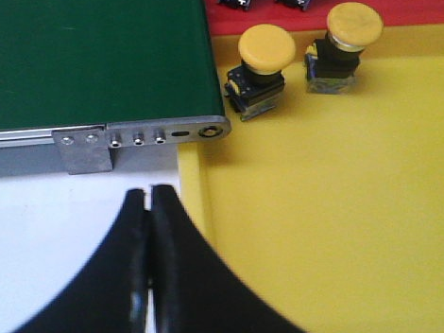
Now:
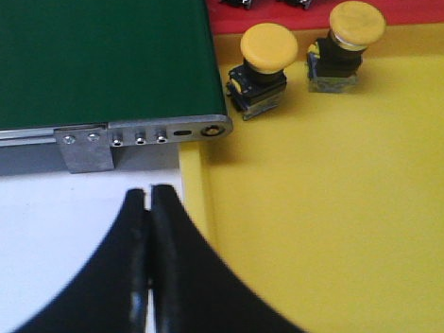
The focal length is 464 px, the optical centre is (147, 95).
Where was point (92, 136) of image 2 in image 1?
[90, 137]
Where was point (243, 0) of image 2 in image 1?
[241, 1]
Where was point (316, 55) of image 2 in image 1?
[314, 56]
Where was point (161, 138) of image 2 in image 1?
[159, 139]
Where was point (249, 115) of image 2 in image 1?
[247, 116]
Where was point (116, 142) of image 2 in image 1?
[114, 143]
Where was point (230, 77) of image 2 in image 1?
[229, 78]
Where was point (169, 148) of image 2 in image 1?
[167, 148]
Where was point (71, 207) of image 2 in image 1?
[70, 208]
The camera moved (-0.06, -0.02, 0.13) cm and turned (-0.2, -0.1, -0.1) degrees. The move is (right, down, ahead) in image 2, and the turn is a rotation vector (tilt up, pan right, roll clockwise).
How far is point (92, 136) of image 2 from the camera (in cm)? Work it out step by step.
In image 1: (90, 137)
Lens distortion: small
Corrected for the turn = (90, 137) rotated by (0.2, 0.1, 0.1) degrees = (91, 135)
Disparity in x = 91 − 92 = -1 px, too small to triangulate
Depth by eye ≈ 29.5 cm
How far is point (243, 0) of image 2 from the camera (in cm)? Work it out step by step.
In image 1: (241, 1)
Lens distortion: small
Corrected for the turn = (241, 1) rotated by (0.2, 0.1, 0.1) degrees = (242, -1)
Disparity in x = 242 − 243 = -1 px, too small to triangulate
Depth by eye ≈ 41.8 cm
